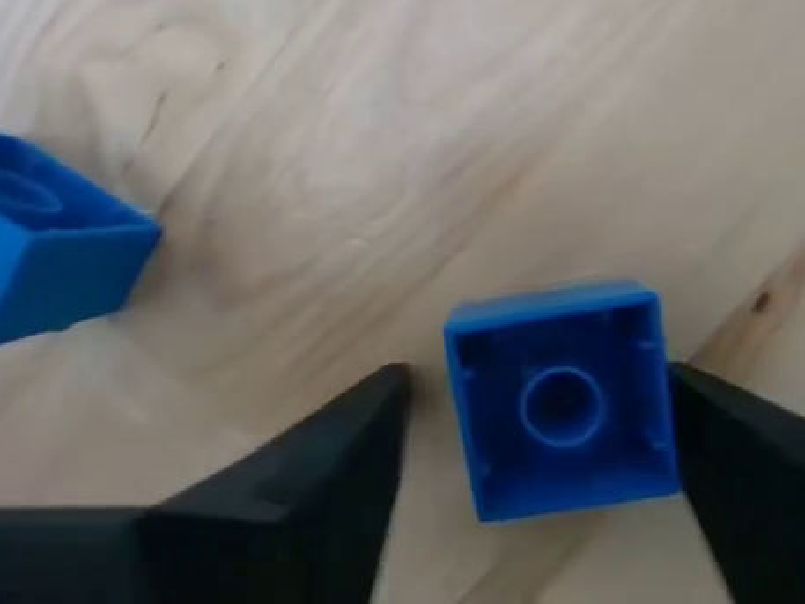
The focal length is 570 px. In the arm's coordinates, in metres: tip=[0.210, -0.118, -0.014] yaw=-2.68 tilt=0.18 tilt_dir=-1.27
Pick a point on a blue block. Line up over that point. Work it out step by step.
Blue block: at (32, 249)
Going straight down, the gripper lands at: (529, 393)
Error right in the picture: about -0.071 m
Error up in the picture: about 0.031 m
Picture right, in the arm's axes = (cos(yaw), sin(yaw)) = (cos(-2.68), sin(-2.68)) = (-0.895, -0.445)
Picture up, in the arm's axes = (-sin(yaw), cos(yaw)) = (0.445, -0.895)
Move = error right * picture right + error up * picture up = -0.071 * (-0.895, -0.445) + 0.031 * (0.445, -0.895) = (0.077, 0.004) m
Target = tip + move = (0.210, -0.118) + (0.077, 0.004) = (0.287, -0.114) m
Distance to move = sqrt(0.077^2 + 0.004^2) = 0.077 m
Lined up already (within 0.02 m)? 0.077 >= 0.02, so no
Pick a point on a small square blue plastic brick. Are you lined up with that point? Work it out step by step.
Small square blue plastic brick: at (555, 351)
Going straight down, the gripper lands at: (529, 393)
Error right in the picture: about 0.003 m
Error up in the picture: about 0.011 m
Picture right, in the arm's axes = (cos(yaw), sin(yaw)) = (cos(-2.68), sin(-2.68)) = (-0.895, -0.445)
Picture up, in the arm's axes = (-sin(yaw), cos(yaw)) = (0.445, -0.895)
Move = error right * picture right + error up * picture up = 0.003 * (-0.895, -0.445) + 0.011 * (0.445, -0.895) = (0.002, -0.011) m
Target = tip + move = (0.210, -0.118) + (0.002, -0.011) = (0.212, -0.129) m
Distance to move = sqrt(0.002^2 + (-0.011)^2) = 0.011 m
Lined up (within 0.02 m)? 0.011 < 0.02, so yes
